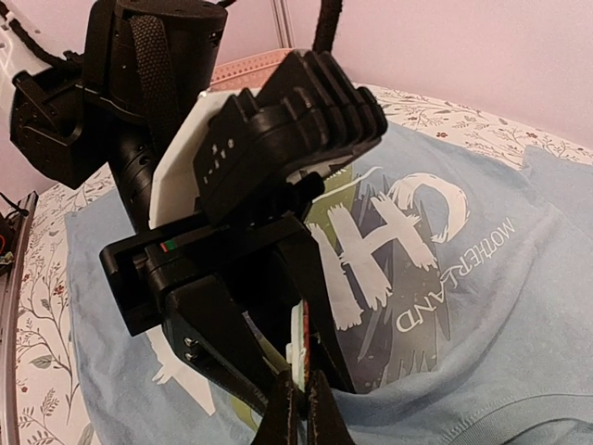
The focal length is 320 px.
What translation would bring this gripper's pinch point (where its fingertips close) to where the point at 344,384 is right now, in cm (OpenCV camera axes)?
(1.8, 1.6, 2.5)

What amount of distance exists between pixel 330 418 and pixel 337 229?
0.212m

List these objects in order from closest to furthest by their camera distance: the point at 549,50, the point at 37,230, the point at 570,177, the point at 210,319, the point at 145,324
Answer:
the point at 210,319 → the point at 145,324 → the point at 570,177 → the point at 549,50 → the point at 37,230

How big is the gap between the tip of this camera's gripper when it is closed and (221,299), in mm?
40

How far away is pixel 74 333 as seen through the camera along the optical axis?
21.9cm

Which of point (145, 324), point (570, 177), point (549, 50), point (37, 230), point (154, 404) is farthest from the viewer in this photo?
point (37, 230)

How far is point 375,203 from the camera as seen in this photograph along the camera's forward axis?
29.1 cm

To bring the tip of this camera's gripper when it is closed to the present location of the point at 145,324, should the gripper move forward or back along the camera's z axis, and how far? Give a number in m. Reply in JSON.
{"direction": "forward", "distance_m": 0.043}

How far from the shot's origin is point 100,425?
0.497 feet

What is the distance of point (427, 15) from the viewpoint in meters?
0.445

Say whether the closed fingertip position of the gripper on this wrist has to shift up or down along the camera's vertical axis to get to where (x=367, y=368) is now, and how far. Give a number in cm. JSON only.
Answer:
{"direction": "down", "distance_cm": 3.4}

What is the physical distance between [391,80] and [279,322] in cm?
59.0

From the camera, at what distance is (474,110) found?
1.468ft

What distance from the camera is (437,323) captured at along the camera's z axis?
0.597 feet

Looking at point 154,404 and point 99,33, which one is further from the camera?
point 154,404

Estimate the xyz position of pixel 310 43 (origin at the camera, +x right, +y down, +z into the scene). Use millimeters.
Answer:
(31, -446, 710)

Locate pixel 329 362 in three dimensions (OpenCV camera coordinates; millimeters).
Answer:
(13, 58, 120)

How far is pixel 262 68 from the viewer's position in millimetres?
714

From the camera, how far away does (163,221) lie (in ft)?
0.393

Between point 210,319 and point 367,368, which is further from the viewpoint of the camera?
point 367,368

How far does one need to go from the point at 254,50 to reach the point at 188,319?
2.654ft

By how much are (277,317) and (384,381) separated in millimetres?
74

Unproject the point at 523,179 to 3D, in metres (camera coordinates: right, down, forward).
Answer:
(0.243, -0.045, 0.282)

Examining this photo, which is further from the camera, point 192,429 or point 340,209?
point 340,209

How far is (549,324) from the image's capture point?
0.156 meters

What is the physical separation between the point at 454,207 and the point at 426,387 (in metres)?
0.172

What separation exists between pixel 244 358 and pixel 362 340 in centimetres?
10.3
